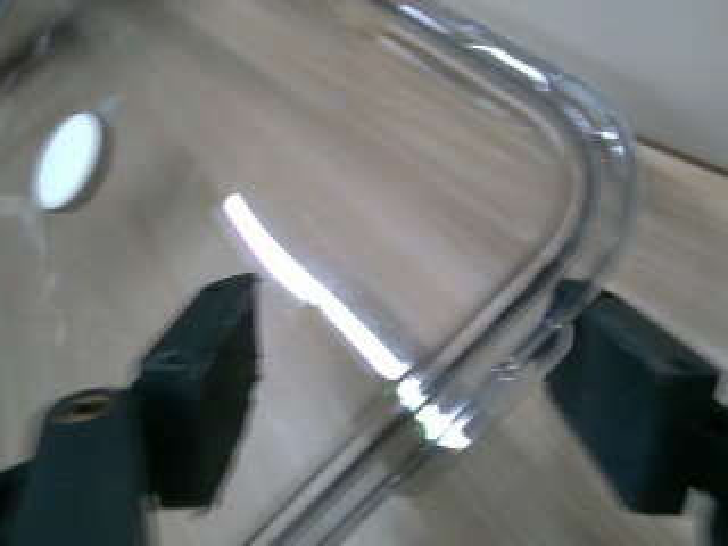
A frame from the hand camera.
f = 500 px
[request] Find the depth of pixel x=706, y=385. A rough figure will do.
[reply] Approx. 0.06m
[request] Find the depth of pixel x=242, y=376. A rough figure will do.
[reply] Approx. 0.08m
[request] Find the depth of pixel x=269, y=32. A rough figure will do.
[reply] Approx. 0.24m
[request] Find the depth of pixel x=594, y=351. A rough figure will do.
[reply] Approx. 0.08m
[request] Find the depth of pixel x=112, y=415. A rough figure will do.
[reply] Approx. 0.06m
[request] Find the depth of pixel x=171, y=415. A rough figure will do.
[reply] Approx. 0.07m
